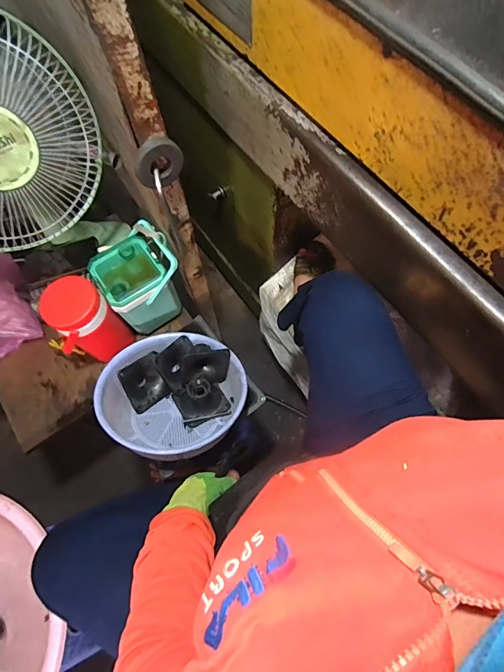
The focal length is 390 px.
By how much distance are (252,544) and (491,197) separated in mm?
395

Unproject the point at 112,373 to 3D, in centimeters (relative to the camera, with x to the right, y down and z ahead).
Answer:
(-26.1, 7.2, 73.5)

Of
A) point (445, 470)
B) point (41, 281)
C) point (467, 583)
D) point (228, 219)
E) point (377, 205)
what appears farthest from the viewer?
point (228, 219)

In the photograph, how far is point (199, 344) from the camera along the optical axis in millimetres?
785

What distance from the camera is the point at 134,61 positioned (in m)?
0.438

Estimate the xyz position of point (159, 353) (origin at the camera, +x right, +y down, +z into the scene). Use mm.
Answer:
(-182, 36, 772)

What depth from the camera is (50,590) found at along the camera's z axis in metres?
0.525

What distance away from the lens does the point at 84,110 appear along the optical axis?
693 mm

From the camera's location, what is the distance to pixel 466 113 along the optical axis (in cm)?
37.2

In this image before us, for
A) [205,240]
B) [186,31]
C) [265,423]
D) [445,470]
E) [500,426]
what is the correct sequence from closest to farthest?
1. [445,470]
2. [500,426]
3. [186,31]
4. [265,423]
5. [205,240]

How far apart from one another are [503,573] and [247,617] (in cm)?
14.0

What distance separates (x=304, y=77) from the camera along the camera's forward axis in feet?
1.737

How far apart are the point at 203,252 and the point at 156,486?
2.978ft

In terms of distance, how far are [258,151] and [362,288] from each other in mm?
355

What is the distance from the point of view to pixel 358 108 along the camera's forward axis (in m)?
0.481

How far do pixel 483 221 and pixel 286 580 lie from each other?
1.313ft

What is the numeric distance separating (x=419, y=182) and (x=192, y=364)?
0.504 meters

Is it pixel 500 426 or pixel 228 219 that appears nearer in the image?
pixel 500 426

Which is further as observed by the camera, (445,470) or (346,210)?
(346,210)

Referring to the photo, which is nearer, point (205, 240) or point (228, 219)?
point (228, 219)

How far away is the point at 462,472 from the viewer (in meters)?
0.240

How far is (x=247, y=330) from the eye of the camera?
1.386 m

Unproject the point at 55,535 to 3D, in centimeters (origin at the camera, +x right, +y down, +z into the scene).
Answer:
(-28.6, 29.0, 56.7)
